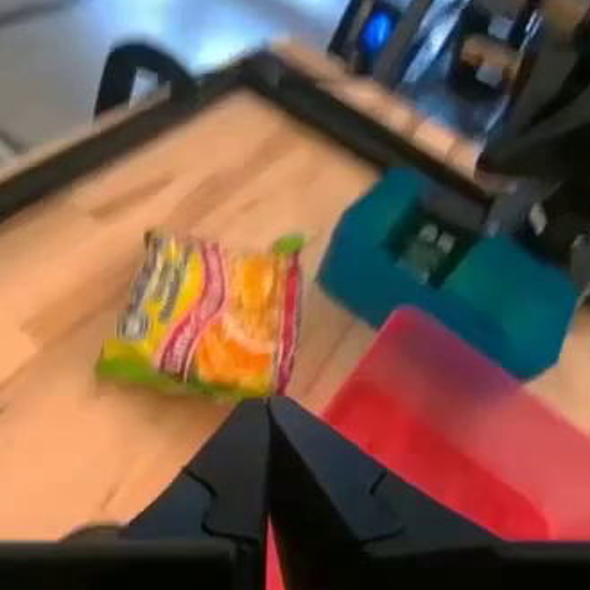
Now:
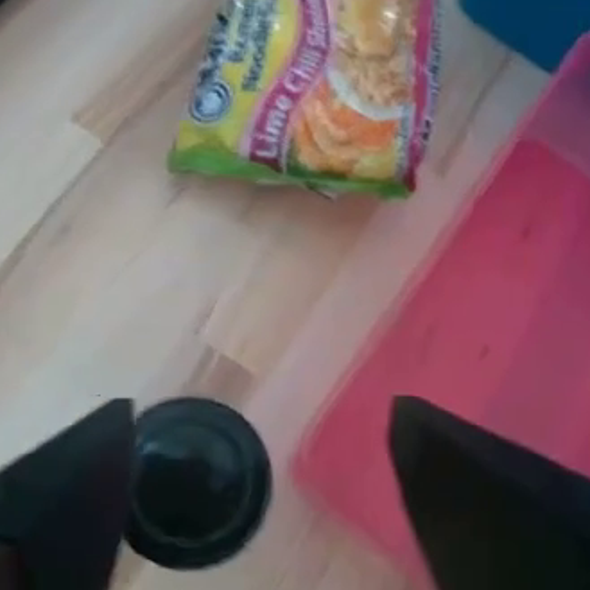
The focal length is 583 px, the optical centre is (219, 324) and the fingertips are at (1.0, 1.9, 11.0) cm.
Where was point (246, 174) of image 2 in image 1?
[156, 382]
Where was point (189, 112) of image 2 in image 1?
[116, 332]
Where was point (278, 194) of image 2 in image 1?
[179, 402]
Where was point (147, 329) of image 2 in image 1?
[61, 500]
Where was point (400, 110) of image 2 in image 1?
[273, 346]
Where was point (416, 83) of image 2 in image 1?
[285, 329]
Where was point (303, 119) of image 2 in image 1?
[203, 346]
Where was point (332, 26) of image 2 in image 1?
[226, 285]
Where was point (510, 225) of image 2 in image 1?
[359, 439]
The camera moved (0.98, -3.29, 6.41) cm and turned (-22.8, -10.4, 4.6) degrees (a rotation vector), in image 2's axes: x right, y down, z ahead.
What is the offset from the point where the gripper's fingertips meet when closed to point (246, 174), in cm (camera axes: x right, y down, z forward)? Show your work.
Same point in image 1: (156, 382)
Lens distortion: small
Without the rotation = (156, 382) rotated by (22.8, 10.4, -4.6) degrees = (258, 145)
Shift in y = 145 - 174 = -29 px
Pixels from centre = 145 - 324 = -179 px
Depth = (focal length * move down - pixels from centre * move ahead) / shift = (583 * (-3.29) - (-179) * 6.41) / (-29) = (-1918.07 - (-1147.39)) / (-29) = -770.68 / (-29) = 26.6 cm
Right of the camera = (x - centre x) * depth / focal length = (246 - 219) * 26.6 / 583 = 1.2 cm
Down from the camera = (y - centre y) * depth / focal length = (174 - 324) * 26.6 / 583 = -6.8 cm
Offset = (right, down, depth) - fingertips = (1.2, -6.8, 26.6) - (1.0, 1.9, 11.0) = (0.2, -8.7, 15.6) cm
Is that point where the fingertips would close? no
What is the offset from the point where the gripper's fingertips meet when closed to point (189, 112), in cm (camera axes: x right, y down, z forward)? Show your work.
Same point in image 1: (116, 332)
Lens distortion: small
Without the rotation = (116, 332) rotated by (22.8, 10.4, -4.6) degrees = (212, 94)
Shift in x = 212 - 189 = 23 px
Pixels from centre = 212 - 219 = -7 px
Depth = (focal length * move right - pixels from centre * move ahead) / shift = (583 * 0.98 - (-7) * 6.41) / 23 = (571.34 - (-44.87)) / 23 = 616.21 / 23 = 26.8 cm
Right of the camera = (x - centre x) * depth / focal length = (189 - 219) * 26.8 / 583 = -1.4 cm
Down from the camera = (y - centre y) * depth / focal length = (112 - 324) * 26.8 / 583 = -9.7 cm
Offset = (right, down, depth) - fingertips = (-1.4, -9.7, 26.8) - (1.0, 1.9, 11.0) = (-2.4, -11.6, 15.8) cm
Is that point where the fingertips would close? no
